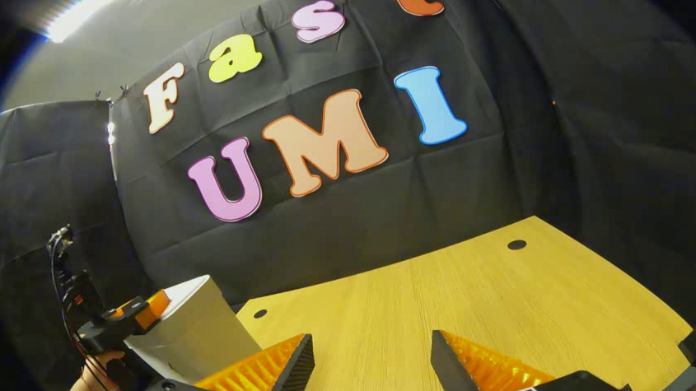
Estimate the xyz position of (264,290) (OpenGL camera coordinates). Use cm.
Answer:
(-35.9, -43.9, -104.2)

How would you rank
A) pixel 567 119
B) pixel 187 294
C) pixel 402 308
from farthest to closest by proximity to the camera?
1. pixel 567 119
2. pixel 402 308
3. pixel 187 294

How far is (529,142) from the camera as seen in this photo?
768 millimetres

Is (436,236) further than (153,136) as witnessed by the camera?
No

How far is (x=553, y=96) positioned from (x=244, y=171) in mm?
1180

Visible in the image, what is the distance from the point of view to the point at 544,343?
295 millimetres

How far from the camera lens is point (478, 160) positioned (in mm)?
814

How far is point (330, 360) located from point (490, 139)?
0.87 meters

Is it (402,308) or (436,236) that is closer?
(402,308)

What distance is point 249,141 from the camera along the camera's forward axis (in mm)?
933

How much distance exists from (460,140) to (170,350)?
952 millimetres

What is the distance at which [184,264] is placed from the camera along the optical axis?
1.09 meters

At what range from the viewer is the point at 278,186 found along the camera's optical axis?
3.093ft

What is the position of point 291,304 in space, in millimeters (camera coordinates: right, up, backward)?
(-210, -438, -895)

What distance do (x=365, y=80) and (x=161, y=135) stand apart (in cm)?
90.6

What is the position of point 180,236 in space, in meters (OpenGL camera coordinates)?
(-0.769, -0.174, -1.056)

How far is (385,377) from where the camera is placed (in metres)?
0.39

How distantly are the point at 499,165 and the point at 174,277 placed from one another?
154.2cm

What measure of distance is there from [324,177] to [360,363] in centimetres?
65.4

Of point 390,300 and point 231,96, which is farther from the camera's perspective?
point 231,96

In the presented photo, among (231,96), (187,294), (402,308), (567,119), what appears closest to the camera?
(187,294)

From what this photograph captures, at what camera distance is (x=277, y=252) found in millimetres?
994

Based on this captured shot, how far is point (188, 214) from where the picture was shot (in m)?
1.03
